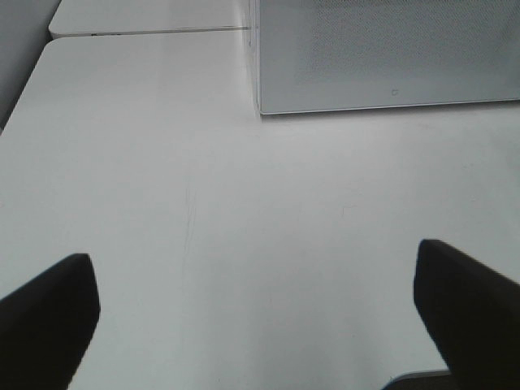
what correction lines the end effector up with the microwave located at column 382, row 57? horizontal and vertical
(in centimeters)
right: 14.7 centimeters / up: 3.7 centimeters

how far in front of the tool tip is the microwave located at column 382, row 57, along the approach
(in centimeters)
about 37.7 centimeters

